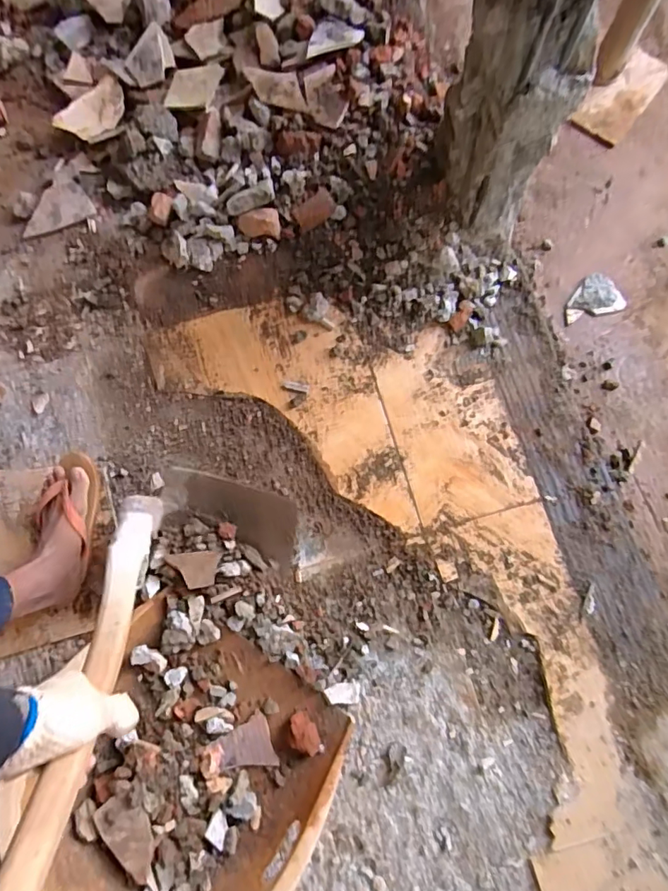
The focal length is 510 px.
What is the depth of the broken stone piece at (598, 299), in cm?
98.2
